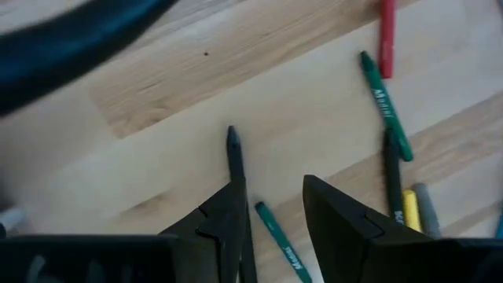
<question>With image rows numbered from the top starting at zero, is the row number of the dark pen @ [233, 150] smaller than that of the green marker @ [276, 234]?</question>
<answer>yes</answer>
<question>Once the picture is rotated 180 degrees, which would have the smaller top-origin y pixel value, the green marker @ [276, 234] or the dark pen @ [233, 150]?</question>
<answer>the green marker</answer>
